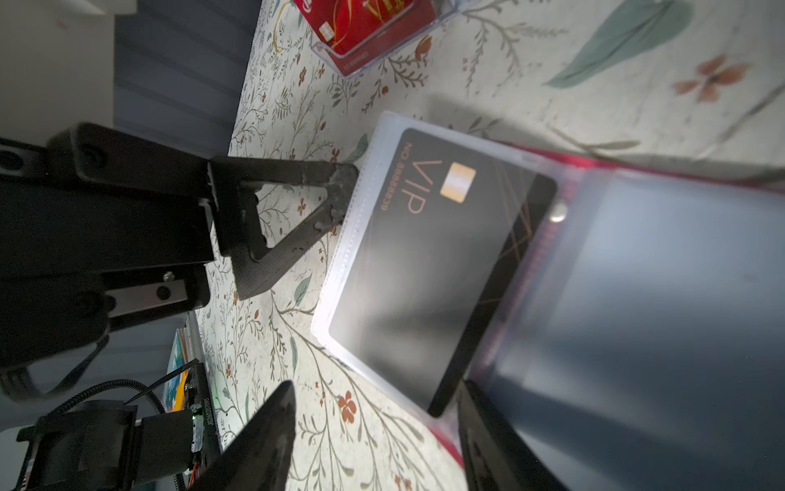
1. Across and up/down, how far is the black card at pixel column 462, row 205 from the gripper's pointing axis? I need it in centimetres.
3.0 to the right, 5.5 up
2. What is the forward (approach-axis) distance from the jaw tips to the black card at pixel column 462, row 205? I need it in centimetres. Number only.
2.6
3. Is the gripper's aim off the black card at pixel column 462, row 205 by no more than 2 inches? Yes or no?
no
